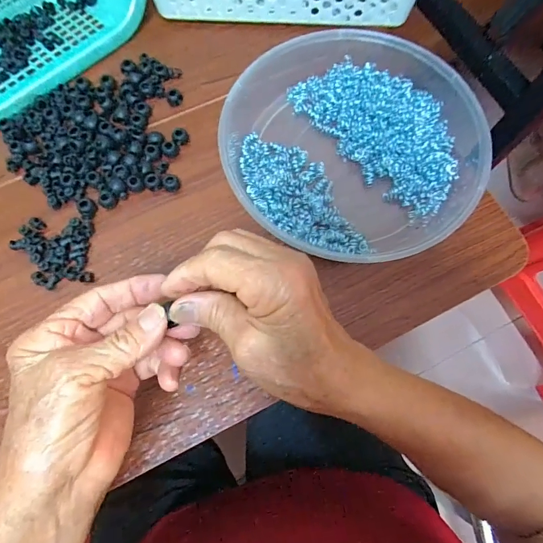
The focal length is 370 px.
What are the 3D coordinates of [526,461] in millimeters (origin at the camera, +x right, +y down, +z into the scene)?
(166, 124, 240)

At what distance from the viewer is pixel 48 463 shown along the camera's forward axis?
0.168m

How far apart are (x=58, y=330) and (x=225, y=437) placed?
1.177 ft

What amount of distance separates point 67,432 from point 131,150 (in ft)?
0.852

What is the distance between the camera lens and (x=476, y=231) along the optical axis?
334mm

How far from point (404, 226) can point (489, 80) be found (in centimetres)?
26.7

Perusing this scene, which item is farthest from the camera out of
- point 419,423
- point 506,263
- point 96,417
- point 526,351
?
point 526,351

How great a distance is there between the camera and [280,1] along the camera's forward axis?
386 mm

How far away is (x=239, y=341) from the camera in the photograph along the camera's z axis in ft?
0.601

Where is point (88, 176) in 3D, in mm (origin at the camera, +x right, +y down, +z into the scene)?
(-169, -88, 340)

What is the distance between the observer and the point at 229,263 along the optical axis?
18.1 centimetres

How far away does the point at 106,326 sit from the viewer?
0.223 m

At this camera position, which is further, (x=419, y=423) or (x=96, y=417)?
(x=419, y=423)

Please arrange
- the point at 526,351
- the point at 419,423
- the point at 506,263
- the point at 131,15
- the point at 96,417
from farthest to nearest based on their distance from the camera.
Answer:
the point at 526,351
the point at 131,15
the point at 506,263
the point at 419,423
the point at 96,417

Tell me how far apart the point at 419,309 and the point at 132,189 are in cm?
27.9

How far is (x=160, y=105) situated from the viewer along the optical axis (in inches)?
14.96

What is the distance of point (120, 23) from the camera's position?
395 mm

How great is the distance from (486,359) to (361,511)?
2.483 feet

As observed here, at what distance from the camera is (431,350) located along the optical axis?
841mm

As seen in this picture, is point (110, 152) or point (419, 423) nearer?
point (419, 423)

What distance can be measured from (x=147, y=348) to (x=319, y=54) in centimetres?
36.2

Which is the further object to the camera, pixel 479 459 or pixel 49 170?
pixel 49 170

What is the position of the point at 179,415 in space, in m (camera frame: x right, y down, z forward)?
(-0.072, 0.113, 0.289)
